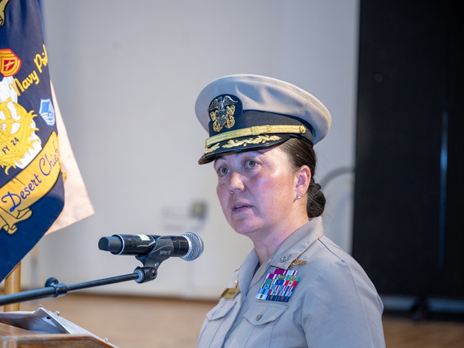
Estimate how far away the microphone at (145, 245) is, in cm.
334.9
